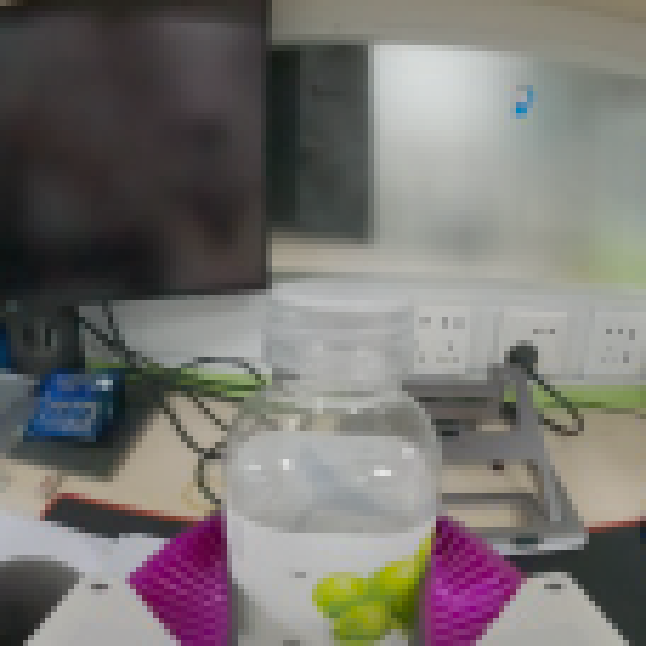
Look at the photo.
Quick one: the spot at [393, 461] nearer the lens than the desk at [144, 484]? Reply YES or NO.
YES
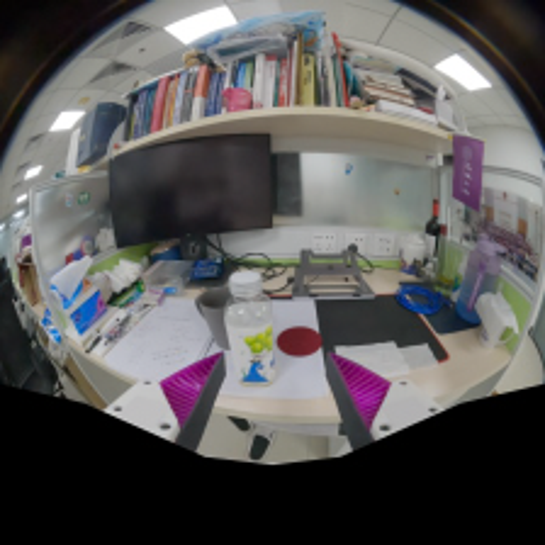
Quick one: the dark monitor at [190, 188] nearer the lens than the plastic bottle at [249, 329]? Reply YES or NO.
NO
